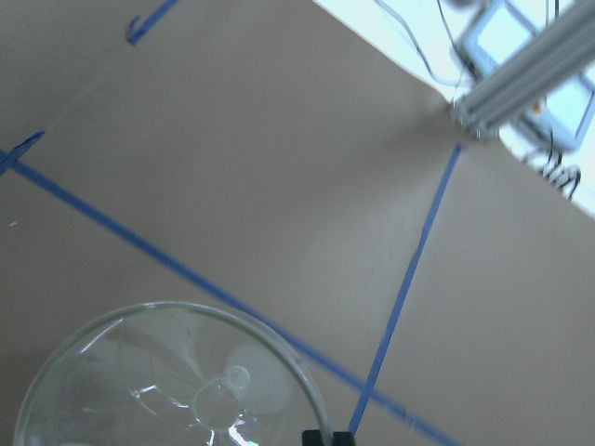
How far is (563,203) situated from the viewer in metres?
0.650

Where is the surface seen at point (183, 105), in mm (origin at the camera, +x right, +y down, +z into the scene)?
(-120, -126, 454)

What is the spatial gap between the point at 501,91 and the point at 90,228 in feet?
1.587

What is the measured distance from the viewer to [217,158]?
1.470ft

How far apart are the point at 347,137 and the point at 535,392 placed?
382 millimetres

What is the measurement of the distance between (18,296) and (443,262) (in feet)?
1.448

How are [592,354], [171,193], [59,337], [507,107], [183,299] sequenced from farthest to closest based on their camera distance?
[592,354], [507,107], [171,193], [183,299], [59,337]

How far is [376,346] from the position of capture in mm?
450

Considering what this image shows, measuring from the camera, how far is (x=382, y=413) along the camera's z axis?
42.6 centimetres

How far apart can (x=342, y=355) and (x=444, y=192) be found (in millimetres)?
266

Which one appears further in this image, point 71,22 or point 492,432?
point 492,432

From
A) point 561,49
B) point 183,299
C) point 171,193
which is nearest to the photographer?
point 183,299

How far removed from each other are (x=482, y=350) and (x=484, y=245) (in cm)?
13.6

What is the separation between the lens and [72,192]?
0.373m

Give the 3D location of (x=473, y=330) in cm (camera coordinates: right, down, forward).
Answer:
(21.0, 12.6, 51.4)

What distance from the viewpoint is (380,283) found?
1.576 feet

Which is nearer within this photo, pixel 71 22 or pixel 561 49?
pixel 71 22

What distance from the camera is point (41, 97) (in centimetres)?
39.1

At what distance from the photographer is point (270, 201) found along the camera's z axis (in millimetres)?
458

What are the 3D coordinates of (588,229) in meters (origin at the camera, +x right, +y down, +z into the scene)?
(0.443, 0.006, 0.654)

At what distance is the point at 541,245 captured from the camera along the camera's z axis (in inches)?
23.84

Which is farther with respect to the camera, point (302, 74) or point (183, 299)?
point (302, 74)

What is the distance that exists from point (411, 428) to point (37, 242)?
0.386m
